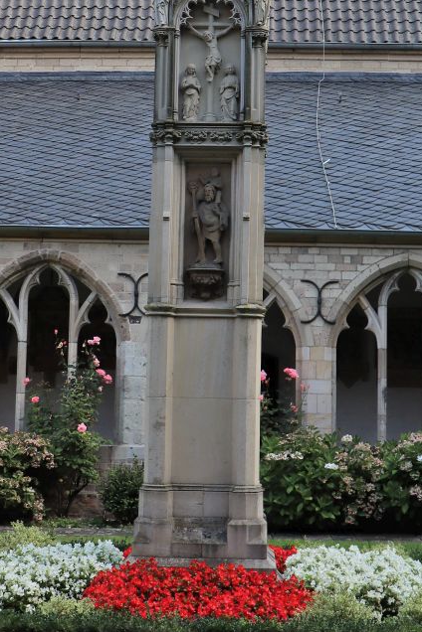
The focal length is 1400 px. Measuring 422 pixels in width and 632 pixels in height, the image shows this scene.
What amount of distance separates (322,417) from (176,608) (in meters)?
8.96

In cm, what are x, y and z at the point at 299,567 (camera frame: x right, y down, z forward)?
(63, 179, 1014)

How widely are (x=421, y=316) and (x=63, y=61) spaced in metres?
7.19

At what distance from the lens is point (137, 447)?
17245 mm

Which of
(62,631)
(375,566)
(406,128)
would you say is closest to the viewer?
(62,631)

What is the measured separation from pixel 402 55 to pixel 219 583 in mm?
14584

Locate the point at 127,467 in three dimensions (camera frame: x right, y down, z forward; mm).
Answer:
(-993, 1805, 16882)

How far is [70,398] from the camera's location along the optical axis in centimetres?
1730

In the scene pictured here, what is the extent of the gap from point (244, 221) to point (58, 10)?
46.4 ft

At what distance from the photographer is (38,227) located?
17403mm

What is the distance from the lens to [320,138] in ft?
65.6

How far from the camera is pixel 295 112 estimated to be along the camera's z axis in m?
20.9

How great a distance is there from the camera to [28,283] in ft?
58.7

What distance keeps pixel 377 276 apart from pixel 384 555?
746 cm

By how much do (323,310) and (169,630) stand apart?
9.76 m

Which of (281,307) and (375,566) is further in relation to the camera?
(281,307)

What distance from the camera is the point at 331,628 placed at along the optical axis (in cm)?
826

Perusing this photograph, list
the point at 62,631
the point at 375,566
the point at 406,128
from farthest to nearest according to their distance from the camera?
the point at 406,128 → the point at 375,566 → the point at 62,631

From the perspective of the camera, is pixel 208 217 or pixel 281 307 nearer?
pixel 208 217

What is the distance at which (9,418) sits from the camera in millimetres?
20999

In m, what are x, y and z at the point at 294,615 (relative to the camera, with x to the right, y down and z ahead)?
(0.51, 1.84, 8.78)

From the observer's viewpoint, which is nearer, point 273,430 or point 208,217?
point 208,217

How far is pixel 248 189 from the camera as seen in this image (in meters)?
10.1
